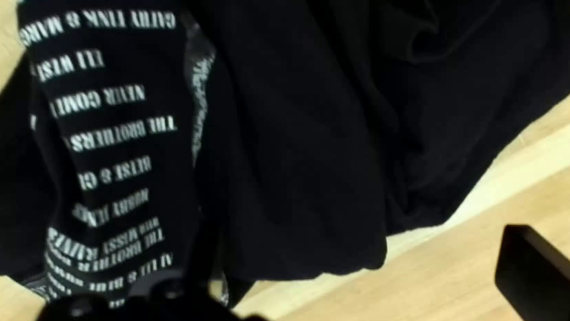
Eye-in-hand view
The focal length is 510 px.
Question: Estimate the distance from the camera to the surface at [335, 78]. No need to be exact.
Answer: Around 0.25 m.

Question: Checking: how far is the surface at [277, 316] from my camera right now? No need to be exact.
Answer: I'd estimate 0.36 m.

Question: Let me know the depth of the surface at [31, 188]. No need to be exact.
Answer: Somewhere near 0.26 m.

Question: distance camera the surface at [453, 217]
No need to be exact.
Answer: The camera is 0.33 m from the surface at [453, 217].

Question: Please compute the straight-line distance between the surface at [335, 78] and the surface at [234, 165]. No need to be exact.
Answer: approx 0.07 m

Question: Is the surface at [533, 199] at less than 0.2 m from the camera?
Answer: no

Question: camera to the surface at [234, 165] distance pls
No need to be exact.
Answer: Around 0.26 m.

